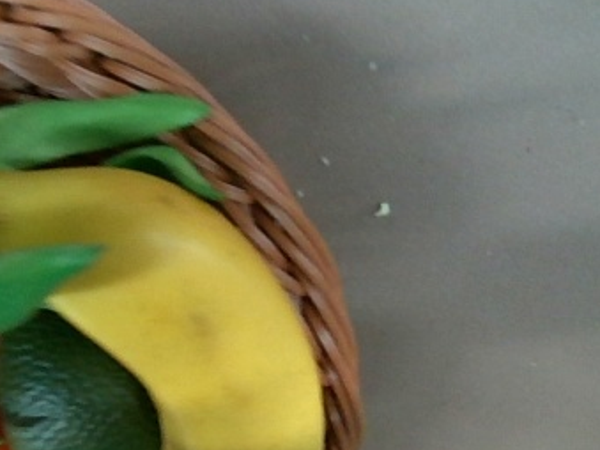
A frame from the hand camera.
> Depth to pixel (554, 427), please. (Unit: millimeters) Answer in JSON.
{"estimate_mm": 259}
> Find the depth of the yellow banana near (209, 378). (Unit: millimeters) Answer in JSON.
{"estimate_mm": 138}
> Pick the nearer of pixel (595, 443) and the wicker basket near (271, 199). Answer in JSON.
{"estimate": "wicker basket near (271, 199)"}
> Is pixel (439, 440) in excess of 400 mm from the lens? Answer in JSON.
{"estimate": false}
> Need the farther of pixel (195, 342) and pixel (388, 4) from the camera. Answer in JSON.
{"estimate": "pixel (388, 4)"}
